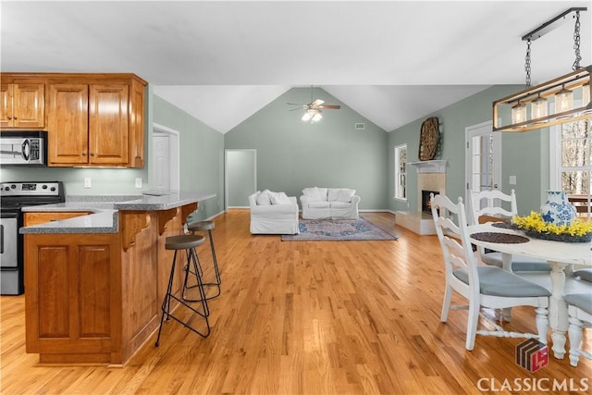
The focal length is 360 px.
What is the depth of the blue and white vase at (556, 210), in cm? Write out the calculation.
Edge pixels: (540, 210), (576, 210)
Actual span ≈ 24.3 cm
Span in pixels = 576 − 540 = 36 px
Distance = focal length × actual span ÷ span in pixels = 360 × 24.3 ÷ 36 = 243.0 cm
